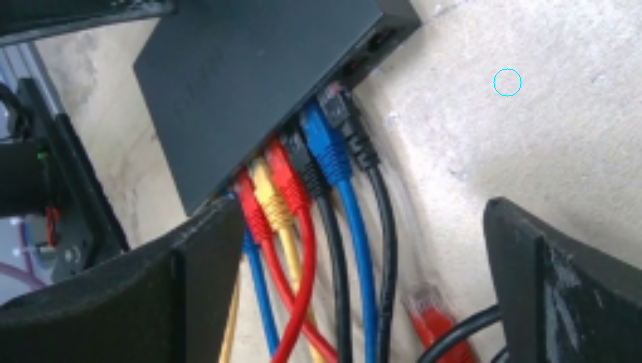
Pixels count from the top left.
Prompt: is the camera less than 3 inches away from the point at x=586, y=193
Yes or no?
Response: No

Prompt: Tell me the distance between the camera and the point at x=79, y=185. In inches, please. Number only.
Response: 16.8

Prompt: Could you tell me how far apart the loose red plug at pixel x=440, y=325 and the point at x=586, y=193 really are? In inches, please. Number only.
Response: 2.8

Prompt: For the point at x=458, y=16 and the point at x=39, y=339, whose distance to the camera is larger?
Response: point at x=458, y=16

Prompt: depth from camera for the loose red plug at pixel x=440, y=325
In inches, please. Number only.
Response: 7.2

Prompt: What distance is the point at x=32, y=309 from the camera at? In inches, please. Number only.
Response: 2.9

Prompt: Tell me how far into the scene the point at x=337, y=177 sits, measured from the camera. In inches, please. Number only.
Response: 8.0

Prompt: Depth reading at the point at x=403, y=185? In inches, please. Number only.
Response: 7.8

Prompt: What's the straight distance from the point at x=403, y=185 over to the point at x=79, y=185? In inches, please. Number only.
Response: 12.7

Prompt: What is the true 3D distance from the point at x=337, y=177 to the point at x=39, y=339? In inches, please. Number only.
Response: 5.9

